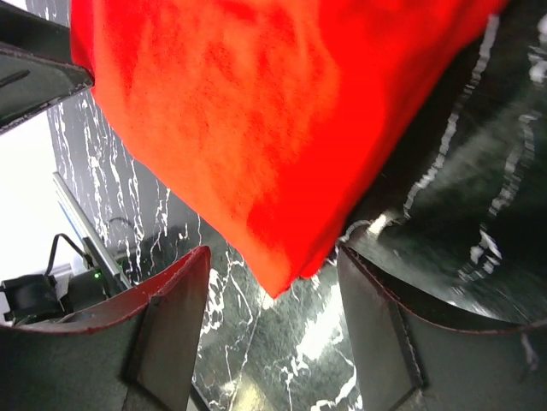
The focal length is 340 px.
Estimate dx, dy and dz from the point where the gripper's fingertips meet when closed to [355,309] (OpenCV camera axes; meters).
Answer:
(0.029, 0.016, -0.033)

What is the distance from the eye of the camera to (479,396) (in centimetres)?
5.2

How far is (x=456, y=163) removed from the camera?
12.1 cm

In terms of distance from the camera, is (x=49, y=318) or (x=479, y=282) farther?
(x=49, y=318)

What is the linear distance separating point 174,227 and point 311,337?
0.569 ft

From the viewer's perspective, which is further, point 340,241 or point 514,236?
point 340,241

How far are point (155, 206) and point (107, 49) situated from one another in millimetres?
177

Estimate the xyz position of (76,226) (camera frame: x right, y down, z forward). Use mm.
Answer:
(-403, 35, 668)

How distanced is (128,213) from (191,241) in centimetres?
15.6

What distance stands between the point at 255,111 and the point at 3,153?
2.352 ft

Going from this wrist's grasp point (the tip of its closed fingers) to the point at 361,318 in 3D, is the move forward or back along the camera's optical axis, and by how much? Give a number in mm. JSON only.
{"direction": "back", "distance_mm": 41}

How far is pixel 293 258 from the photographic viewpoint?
0.159 m

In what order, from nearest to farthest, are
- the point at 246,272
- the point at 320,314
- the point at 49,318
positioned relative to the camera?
the point at 320,314 → the point at 246,272 → the point at 49,318

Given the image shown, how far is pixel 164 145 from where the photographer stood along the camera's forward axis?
0.183 m

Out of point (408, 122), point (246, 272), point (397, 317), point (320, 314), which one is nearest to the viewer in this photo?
point (397, 317)

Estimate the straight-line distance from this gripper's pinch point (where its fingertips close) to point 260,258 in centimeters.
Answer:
2.4

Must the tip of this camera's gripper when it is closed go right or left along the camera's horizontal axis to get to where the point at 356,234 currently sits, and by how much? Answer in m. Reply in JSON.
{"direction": "right", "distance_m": 0.041}

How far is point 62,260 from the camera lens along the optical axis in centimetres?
85.4

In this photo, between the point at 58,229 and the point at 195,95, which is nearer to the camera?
the point at 195,95

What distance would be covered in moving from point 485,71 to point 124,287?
0.536m

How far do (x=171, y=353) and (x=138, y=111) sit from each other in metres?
0.141

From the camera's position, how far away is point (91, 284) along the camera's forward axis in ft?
1.800

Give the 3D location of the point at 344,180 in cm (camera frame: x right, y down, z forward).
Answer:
(2.6, -1.1, 13.2)

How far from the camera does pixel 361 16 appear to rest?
0.100m

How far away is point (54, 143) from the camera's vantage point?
62.6cm

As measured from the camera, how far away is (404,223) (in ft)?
0.466

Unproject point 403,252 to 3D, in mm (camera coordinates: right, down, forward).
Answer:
(56, 19, 146)
